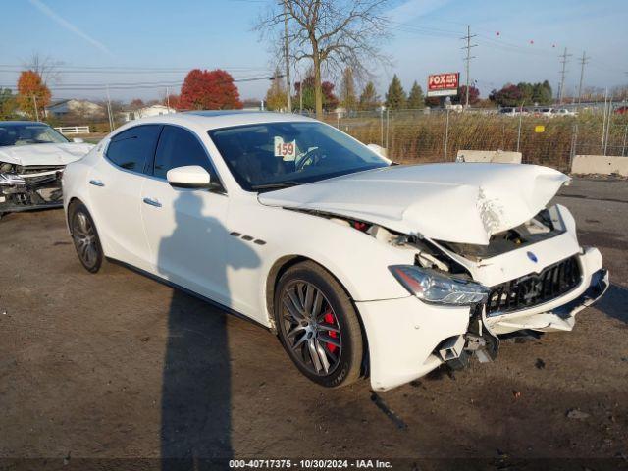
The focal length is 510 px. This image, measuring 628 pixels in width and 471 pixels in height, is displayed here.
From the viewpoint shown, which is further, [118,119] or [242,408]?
[118,119]

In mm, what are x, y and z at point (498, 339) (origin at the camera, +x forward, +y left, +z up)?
(2768, -1013, -567)

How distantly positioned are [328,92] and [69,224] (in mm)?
38024

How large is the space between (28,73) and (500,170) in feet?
178

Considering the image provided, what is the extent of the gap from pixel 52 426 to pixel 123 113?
140 feet

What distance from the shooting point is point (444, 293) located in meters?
2.61

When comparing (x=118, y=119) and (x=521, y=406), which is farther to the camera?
(x=118, y=119)

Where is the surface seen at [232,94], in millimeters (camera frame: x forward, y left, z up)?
(65562, 10632, 18272)

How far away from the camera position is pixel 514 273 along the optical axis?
278 cm

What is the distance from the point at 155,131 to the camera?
448cm

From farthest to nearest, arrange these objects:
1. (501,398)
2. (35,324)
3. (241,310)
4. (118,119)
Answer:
(118,119), (35,324), (241,310), (501,398)

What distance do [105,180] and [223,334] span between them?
203 cm

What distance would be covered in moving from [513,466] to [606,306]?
235 centimetres

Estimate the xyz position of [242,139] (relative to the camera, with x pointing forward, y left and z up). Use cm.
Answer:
(398, 56, 75)

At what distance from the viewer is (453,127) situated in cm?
1700

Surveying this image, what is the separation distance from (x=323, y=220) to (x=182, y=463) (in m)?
1.50

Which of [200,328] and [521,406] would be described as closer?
[521,406]

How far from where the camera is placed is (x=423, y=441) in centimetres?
262

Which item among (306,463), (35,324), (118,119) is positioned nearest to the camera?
(306,463)

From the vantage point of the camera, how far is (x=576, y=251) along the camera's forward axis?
323 cm

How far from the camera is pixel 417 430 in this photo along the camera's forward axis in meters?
2.71

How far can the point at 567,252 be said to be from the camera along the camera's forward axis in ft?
10.4

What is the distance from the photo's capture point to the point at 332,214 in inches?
118
